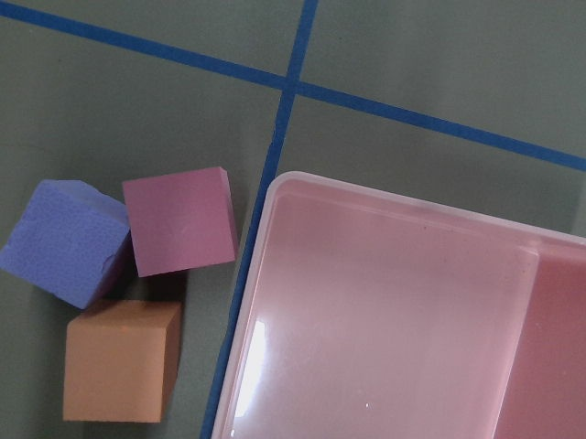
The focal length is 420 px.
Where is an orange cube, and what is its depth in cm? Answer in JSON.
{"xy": [123, 342], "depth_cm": 25.6}
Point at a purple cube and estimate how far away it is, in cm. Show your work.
Pixel: (66, 246)
Opposite edges: (44, 288), (98, 191)
Span in the image = √((98 − 44)² + (288 − 191)²) = 111 px
Real span ≈ 7.0 cm
Depth = focal length × real span / span in the image = 420 × 7.0 / 111 = 26.5 cm
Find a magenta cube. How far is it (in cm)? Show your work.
Pixel: (179, 212)
Opposite edges: (173, 173), (190, 268)
Span in the image = √((190 − 173)² + (268 − 173)²) = 97 px
Real span ≈ 5.7 cm
Depth = focal length × real span / span in the image = 420 × 5.7 / 97 = 24.7 cm
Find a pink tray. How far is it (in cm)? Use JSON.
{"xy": [401, 317], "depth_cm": 33.2}
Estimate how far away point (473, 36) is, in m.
0.322
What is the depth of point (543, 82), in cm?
33.1
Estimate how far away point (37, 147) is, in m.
0.298
